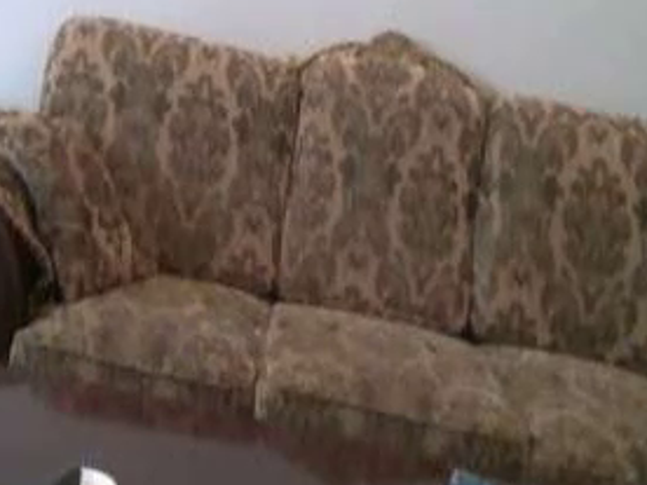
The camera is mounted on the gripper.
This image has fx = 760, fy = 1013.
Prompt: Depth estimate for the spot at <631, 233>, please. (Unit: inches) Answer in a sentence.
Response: From the viewpoint of this photo, the spot at <631, 233> is 85.7 in away.

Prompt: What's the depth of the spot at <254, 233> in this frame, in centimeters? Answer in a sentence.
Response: Seen from the camera, the spot at <254, 233> lies at a depth of 214.2 cm.

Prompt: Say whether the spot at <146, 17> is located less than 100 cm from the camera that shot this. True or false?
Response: False

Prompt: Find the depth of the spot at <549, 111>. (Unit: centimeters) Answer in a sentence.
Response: The range from the camera to the spot at <549, 111> is 222.8 cm.

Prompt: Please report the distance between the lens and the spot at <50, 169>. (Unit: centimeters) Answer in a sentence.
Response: The camera sees the spot at <50, 169> at a depth of 172.4 cm.

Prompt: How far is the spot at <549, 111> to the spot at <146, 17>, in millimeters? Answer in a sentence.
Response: A straight line from the spot at <549, 111> to the spot at <146, 17> would be 1239 mm long.

